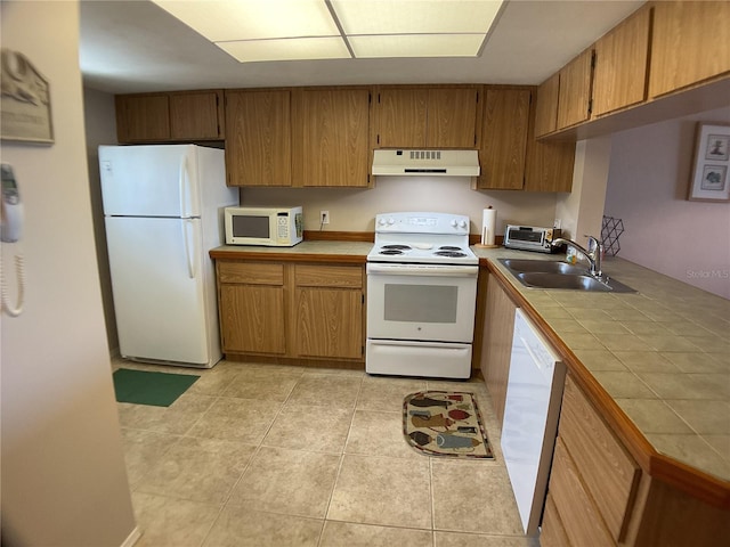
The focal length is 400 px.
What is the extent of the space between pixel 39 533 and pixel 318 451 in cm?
121

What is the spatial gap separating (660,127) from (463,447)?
9.76ft

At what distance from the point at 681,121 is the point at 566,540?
3.39 meters

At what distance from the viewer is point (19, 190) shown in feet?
3.53

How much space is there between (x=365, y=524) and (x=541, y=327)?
3.64 ft

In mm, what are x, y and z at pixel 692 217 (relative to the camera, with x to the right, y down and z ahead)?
(2731, -470, 3291)

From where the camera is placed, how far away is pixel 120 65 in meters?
2.43

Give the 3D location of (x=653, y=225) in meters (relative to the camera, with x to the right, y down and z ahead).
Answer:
(2.40, -0.40, 3.30)

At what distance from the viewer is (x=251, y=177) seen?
3.17 m

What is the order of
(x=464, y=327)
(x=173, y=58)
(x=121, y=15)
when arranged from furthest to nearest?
1. (x=464, y=327)
2. (x=173, y=58)
3. (x=121, y=15)

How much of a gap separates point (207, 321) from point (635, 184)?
3.59 meters

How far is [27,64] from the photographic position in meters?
1.07

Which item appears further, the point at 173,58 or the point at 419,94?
the point at 419,94

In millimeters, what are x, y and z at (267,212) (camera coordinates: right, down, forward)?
(-754, -472, 3055)

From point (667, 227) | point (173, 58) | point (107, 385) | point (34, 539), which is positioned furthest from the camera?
point (667, 227)

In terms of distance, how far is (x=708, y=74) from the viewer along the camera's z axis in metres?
1.19

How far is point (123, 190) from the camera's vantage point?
2.81 m

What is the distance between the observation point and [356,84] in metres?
2.90

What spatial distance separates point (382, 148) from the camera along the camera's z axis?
9.79ft

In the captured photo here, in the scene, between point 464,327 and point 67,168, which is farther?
point 464,327

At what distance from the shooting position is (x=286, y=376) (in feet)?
9.78

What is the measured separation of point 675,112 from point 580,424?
1484 millimetres
